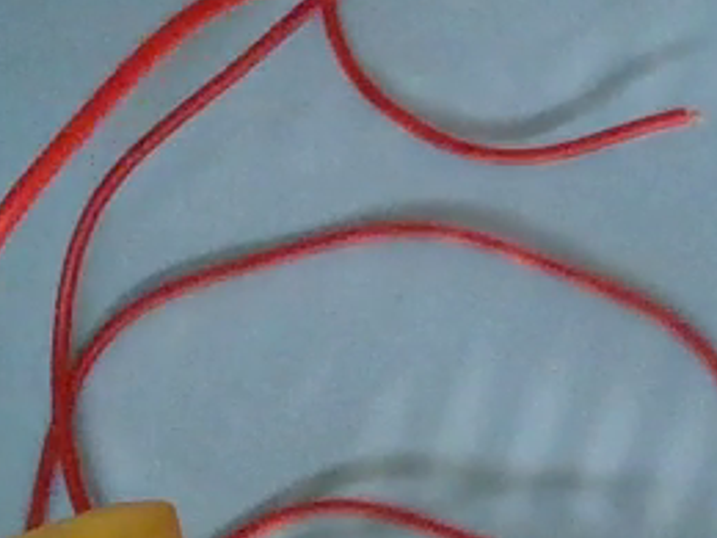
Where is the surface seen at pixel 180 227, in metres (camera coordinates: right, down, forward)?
(-0.035, -0.009, 0.221)

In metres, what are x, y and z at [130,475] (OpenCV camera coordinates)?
(-0.043, 0.039, 0.218)

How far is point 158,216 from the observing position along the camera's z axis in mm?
221

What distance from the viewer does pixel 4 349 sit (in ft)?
0.721

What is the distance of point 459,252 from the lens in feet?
0.717

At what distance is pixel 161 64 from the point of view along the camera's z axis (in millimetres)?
222

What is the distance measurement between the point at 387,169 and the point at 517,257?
0.105 feet

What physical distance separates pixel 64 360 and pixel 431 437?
0.240 feet

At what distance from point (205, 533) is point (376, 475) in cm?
3.4

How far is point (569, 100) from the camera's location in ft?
0.720

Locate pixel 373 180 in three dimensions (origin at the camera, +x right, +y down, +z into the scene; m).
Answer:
(0.003, -0.018, 0.220)

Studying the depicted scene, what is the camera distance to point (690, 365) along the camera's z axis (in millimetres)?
216

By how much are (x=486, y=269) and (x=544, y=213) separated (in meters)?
0.016

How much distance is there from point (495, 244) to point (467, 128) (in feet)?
0.080

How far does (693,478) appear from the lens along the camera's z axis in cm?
21.5

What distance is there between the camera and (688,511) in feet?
0.703

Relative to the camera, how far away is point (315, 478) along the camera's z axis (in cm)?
21.7

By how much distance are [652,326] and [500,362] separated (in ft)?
0.104
